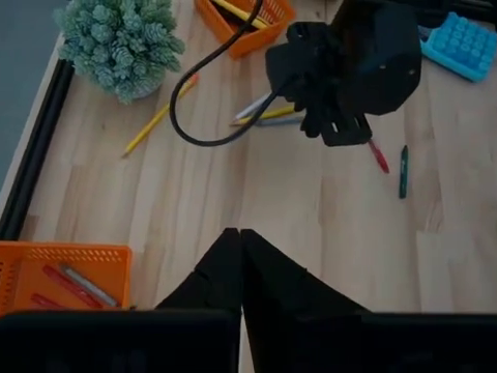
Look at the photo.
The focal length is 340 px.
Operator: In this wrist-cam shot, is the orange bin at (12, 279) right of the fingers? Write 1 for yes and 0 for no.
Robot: 0
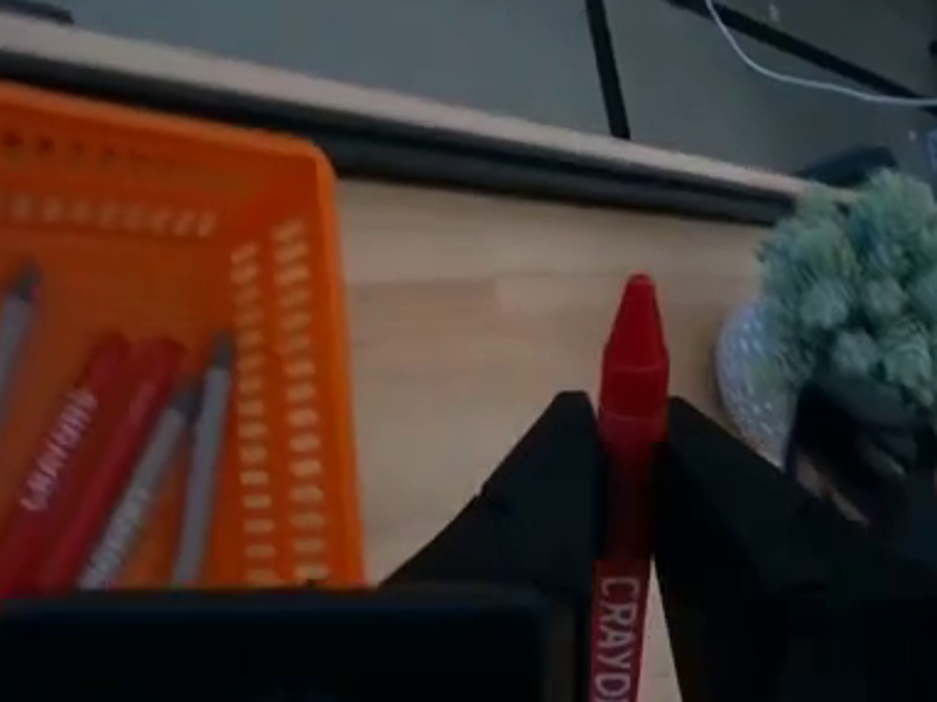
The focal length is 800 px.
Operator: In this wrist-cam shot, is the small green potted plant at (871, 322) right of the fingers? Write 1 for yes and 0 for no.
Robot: 1
